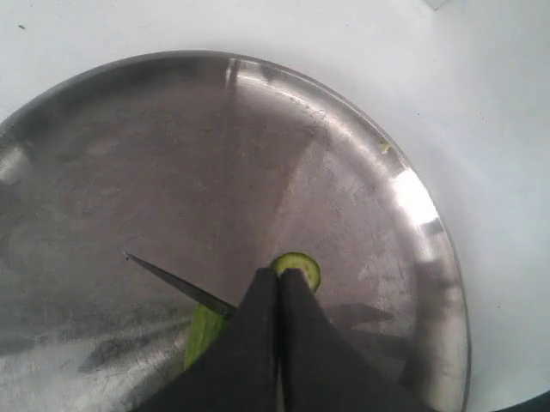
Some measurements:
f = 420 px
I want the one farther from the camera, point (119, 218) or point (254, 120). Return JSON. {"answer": "point (254, 120)"}
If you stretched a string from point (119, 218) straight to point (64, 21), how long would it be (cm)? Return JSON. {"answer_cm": 10.7}
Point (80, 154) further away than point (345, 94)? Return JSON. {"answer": false}
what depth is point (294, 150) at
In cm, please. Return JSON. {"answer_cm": 22.5}
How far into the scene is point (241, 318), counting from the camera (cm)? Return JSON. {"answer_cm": 8.8}
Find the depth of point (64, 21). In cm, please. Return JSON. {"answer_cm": 21.2}
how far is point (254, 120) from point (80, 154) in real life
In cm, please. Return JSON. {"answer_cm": 8.6}
